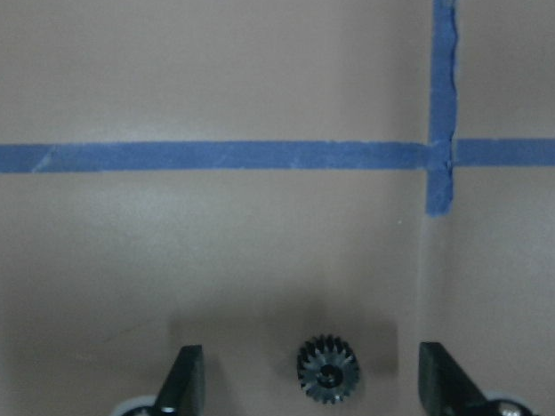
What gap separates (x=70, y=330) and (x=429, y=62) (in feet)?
0.528

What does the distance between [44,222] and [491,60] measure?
169 mm

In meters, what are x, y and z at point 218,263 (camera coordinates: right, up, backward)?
(-0.022, -0.020, -0.150)

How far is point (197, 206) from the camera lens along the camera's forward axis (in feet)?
0.485

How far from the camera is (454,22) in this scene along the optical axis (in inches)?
5.65

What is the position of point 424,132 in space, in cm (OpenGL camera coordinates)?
(5.2, 2.7, -14.7)

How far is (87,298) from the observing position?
15.0cm

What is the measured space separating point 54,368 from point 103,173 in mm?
75

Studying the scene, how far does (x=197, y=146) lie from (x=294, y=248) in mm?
50

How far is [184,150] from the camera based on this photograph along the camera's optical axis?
0.145m

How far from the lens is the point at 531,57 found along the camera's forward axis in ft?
0.477

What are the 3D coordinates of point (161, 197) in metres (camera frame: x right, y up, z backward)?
(-0.041, 0.004, -0.147)

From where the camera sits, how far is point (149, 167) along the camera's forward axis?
146 millimetres

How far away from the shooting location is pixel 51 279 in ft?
0.489

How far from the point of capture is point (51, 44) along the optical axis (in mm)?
141

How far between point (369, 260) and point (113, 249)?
0.305 ft

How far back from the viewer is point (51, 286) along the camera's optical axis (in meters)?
0.149
